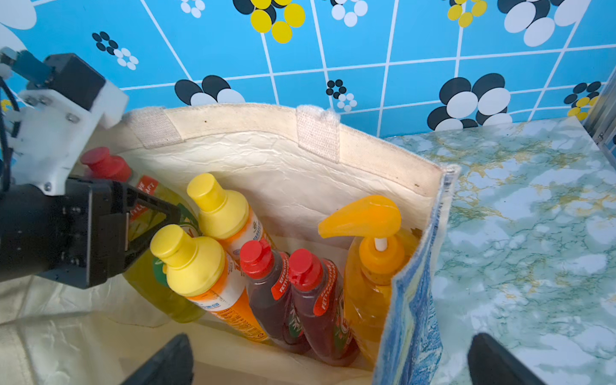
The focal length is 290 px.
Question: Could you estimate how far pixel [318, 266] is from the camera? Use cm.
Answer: About 25.2cm

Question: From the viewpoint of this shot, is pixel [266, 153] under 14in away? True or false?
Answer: True

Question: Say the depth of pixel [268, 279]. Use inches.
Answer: About 11.0in

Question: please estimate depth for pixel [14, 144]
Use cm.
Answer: About 21.1cm

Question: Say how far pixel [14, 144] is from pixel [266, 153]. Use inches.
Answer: About 7.0in

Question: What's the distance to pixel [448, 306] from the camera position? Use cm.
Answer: About 38.6cm

